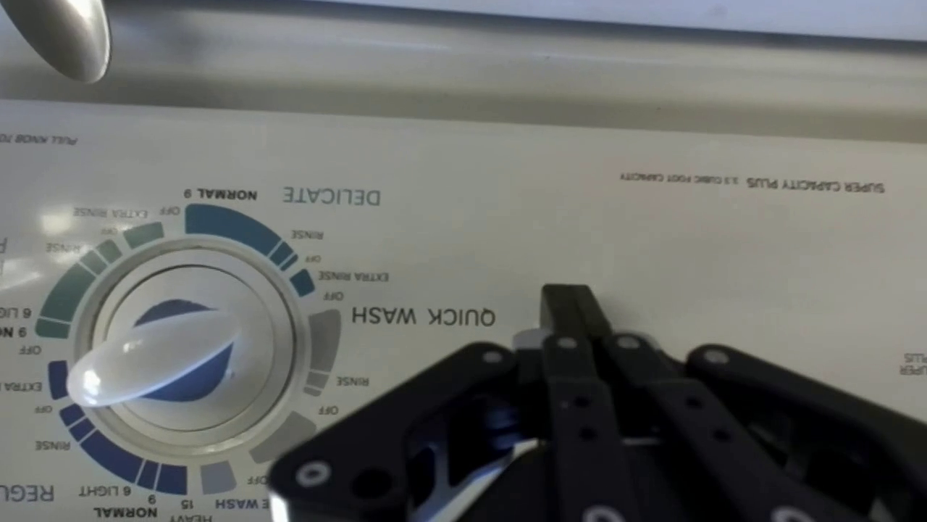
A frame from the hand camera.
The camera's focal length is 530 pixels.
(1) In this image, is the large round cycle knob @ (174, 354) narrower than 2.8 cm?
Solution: no
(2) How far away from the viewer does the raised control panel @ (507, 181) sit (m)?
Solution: It's about 0.184 m away.
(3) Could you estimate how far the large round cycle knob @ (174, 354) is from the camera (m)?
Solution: Somewhere near 0.141 m.
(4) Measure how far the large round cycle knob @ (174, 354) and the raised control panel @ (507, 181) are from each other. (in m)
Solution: About 0.114 m.
